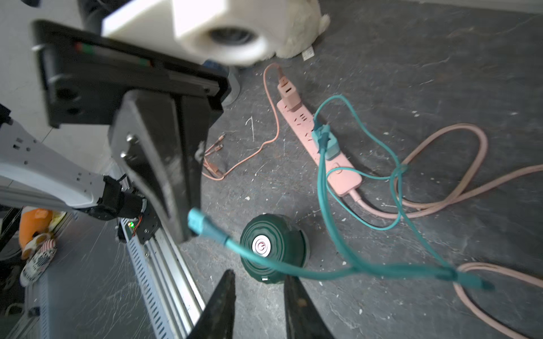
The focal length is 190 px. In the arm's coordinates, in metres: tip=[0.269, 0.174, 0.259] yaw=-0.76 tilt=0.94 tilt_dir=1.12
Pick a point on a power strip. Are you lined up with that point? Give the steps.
Power strip: pixel (344, 180)
Spot straight below the gripper: (323, 266)
Gap right in the picture ≈ 0.050 m
Gap up in the picture ≈ 0.119 m
Picture right, in the arm's axes = (cos(yaw), sin(yaw)) = (cos(-0.76), sin(-0.76)) = (0.725, -0.689)
Picture up, in the arm's axes = (-sin(yaw), cos(yaw)) = (0.689, 0.725)
Move = gap right × picture right + gap up × picture up = 0.050 × (0.725, -0.689) + 0.119 × (0.689, 0.725) = (0.118, 0.052) m
Goal = tip + move = (0.269, 0.174) + (0.118, 0.052) = (0.387, 0.226) m
Length of the move = √(0.118² + 0.052²) = 0.129 m
Lined up (within 0.02 m)? 0.129 ≥ 0.02, so no
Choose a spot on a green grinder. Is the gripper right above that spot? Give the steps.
Green grinder: pixel (272, 236)
Spot straight below the gripper: (323, 266)
Gap right in the picture ≈ -0.047 m
Gap up in the picture ≈ 0.034 m
Picture right, in the arm's axes = (cos(yaw), sin(yaw)) = (cos(-0.76), sin(-0.76)) = (0.725, -0.689)
Picture up, in the arm's axes = (-sin(yaw), cos(yaw)) = (0.689, 0.725)
Move = gap right × picture right + gap up × picture up = -0.047 × (0.725, -0.689) + 0.034 × (0.689, 0.725) = (-0.011, 0.057) m
Goal = tip + move = (0.269, 0.174) + (-0.011, 0.057) = (0.258, 0.231) m
Length of the move = √((-0.011)² + 0.057²) = 0.058 m
Lined up (within 0.02 m)? 0.058 ≥ 0.02, so no
